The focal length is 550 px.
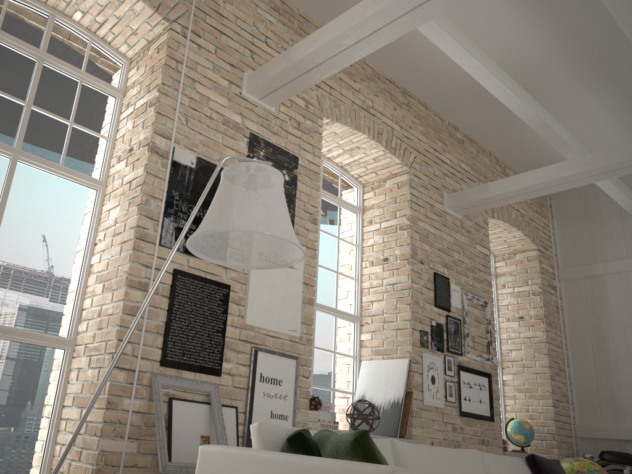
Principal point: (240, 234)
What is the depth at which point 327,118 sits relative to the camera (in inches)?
214

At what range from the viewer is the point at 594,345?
25.4ft

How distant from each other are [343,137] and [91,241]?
2995 mm

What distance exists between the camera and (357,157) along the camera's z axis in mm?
6236

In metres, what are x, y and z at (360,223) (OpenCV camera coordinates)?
(1.43, -0.12, 6.51)

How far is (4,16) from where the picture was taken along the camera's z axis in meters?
4.22

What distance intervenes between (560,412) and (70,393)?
667 centimetres

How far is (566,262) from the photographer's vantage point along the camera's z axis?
27.4 ft

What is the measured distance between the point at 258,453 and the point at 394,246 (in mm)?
4242

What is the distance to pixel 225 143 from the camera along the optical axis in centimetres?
447

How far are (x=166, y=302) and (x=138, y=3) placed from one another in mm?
2318

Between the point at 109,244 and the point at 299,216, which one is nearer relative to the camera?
the point at 109,244

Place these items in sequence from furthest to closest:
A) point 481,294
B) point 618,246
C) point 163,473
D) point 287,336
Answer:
point 618,246 → point 481,294 → point 287,336 → point 163,473

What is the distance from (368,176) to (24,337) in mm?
4299

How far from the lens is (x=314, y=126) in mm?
5271

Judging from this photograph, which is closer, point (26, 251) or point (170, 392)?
point (170, 392)

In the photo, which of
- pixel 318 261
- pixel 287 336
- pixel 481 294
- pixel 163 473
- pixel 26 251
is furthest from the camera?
pixel 481 294

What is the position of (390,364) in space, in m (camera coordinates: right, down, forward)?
(1.53, 1.32, 5.59)

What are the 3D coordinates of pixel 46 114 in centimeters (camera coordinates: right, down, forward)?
(-150, -93, 428)

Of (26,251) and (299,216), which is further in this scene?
(299,216)

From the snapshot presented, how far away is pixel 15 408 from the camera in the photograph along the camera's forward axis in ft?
12.1

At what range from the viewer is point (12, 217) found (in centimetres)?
394

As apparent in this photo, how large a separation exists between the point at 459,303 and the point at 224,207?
16.7ft
